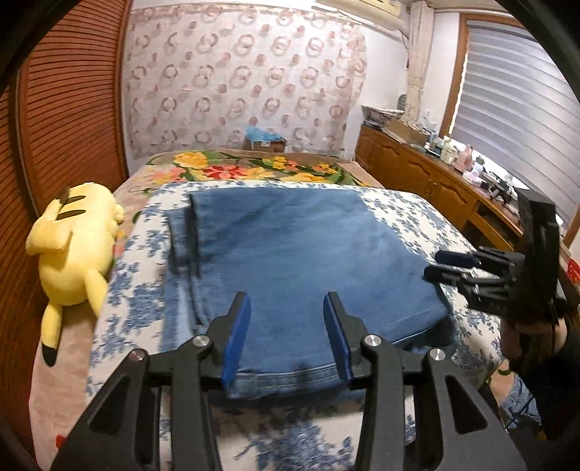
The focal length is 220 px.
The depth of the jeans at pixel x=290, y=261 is 9in.
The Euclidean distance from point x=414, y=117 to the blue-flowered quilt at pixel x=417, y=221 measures 78in.
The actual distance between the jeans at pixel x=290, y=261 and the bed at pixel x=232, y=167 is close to 44in.
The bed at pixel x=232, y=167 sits 47in from the camera.
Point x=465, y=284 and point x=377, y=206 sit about 13in from each other.
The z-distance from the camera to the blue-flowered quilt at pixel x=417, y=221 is 17in.
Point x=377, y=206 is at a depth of 18in.
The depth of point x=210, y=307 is 7in.
